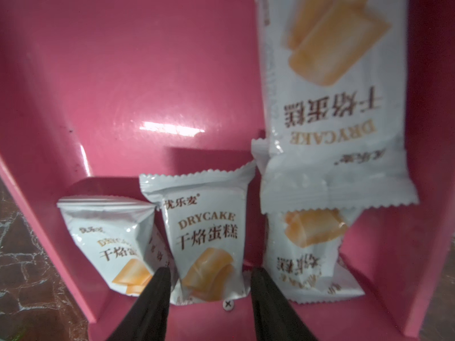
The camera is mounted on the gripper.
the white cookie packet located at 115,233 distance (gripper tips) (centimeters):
5
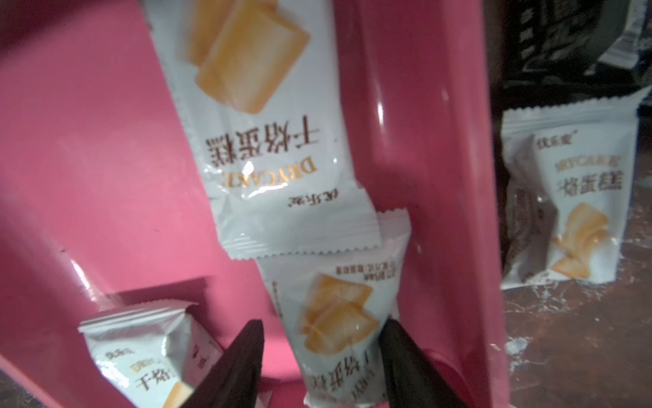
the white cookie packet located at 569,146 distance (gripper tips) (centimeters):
12
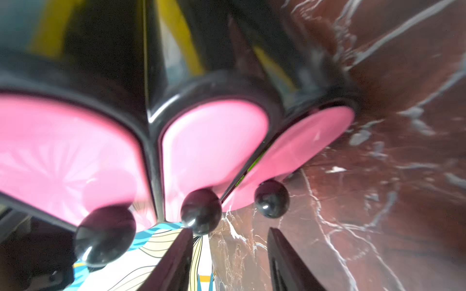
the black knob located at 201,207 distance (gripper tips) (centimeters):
3
